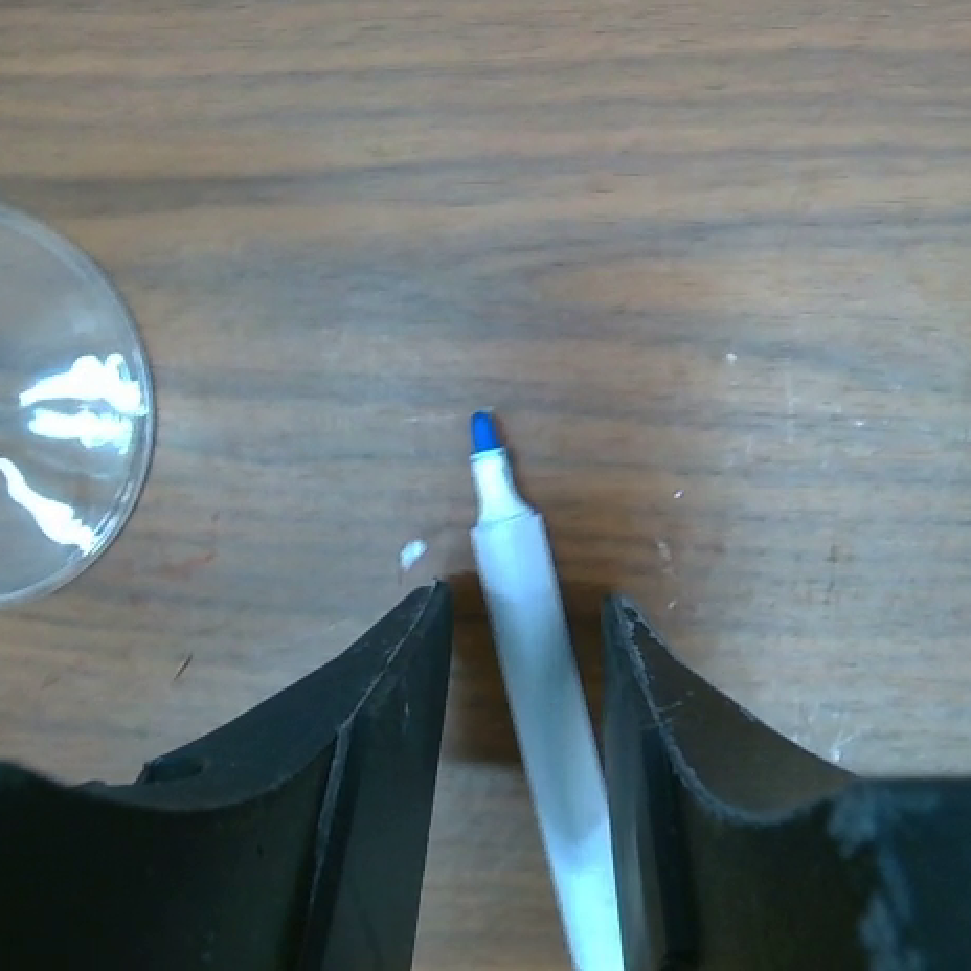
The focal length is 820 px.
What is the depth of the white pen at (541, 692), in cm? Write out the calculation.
Actual size ≈ 1.3 cm
Opposite edges: (510, 700), (581, 684)
Size in pixels = √((581 - 510)² + (700 - 684)²) = 73 px
Distance = focal length · actual size / size in pixels = 820 · 1.3 / 73 = 14.6 cm
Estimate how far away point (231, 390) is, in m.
0.152
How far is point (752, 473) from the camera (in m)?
0.147
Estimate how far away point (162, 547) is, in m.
0.156
